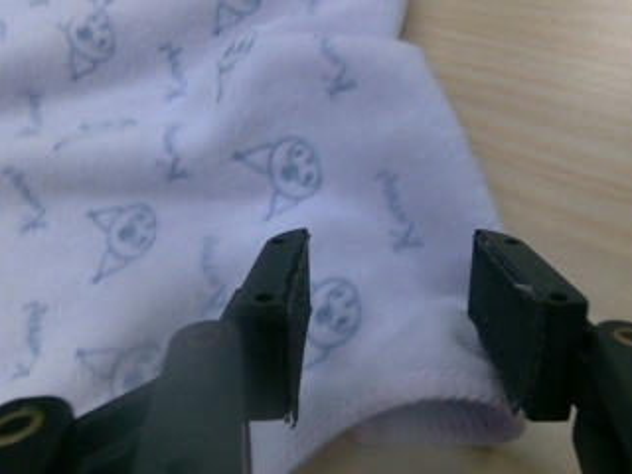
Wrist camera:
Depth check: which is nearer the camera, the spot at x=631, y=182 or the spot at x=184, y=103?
the spot at x=631, y=182
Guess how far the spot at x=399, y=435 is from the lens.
approx. 0.093 m
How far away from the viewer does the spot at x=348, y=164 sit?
approx. 0.131 m
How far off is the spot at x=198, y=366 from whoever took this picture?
approx. 0.064 m
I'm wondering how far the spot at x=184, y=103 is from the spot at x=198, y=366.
approx. 0.129 m
